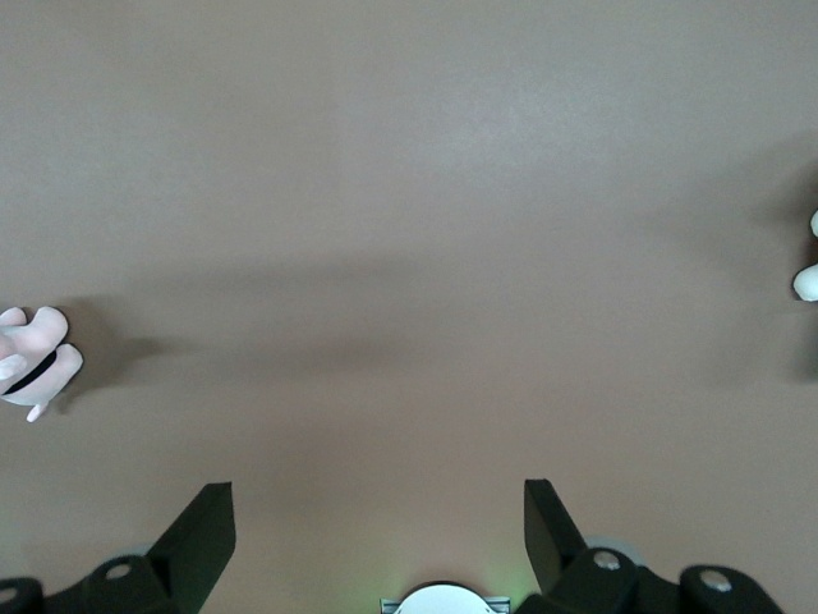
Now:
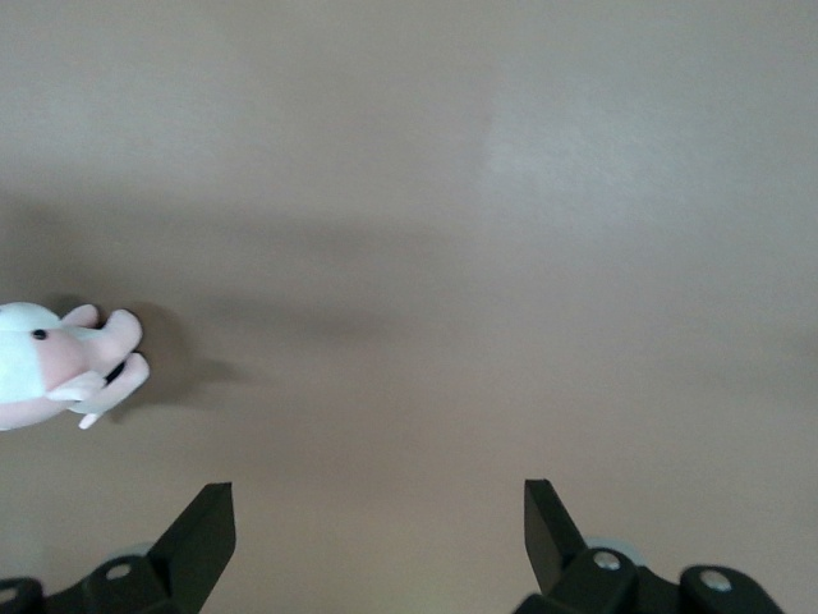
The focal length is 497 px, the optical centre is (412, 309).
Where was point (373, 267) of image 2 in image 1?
[260, 227]
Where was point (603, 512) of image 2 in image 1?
[512, 414]
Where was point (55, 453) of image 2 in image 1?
[13, 453]
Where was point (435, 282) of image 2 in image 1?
[316, 230]
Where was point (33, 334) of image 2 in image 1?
out of view
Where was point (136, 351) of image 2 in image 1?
[65, 341]
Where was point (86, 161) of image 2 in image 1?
out of view
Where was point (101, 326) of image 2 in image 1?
[28, 323]
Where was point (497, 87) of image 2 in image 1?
[333, 46]
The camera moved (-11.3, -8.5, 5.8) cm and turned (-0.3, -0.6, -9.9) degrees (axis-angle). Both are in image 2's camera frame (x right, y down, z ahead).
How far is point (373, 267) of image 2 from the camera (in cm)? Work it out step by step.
Same point in image 1: (260, 227)
Lens distortion: small
Without the rotation = (260, 227) rotated by (0.3, 0.6, 9.9) degrees = (282, 200)
Shift in x = 282 - 373 = -91 px
Pixels from centre = 282 - 412 = -130 px
Depth = (focal length * move right - pixels from centre * move ahead) / shift = (497 * (-11.3) - (-130) * 5.8) / (-91) = (-5616.1 - (-754)) / (-91) = -4862.1 / (-91) = 53.4 cm
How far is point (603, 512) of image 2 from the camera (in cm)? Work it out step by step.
Same point in image 1: (512, 414)
Lens distortion: small
Without the rotation = (512, 414) rotated by (0.3, 0.6, 9.9) degrees = (498, 428)
Shift in x = 498 - 603 = -105 px
Pixels from centre = 498 - 412 = 86 px
Depth = (focal length * move right - pixels from centre * move ahead) / shift = (497 * (-11.3) - 86 * 5.8) / (-105) = (-5616.1 - 498.8) / (-105) = -6114.9 / (-105) = 58.2 cm
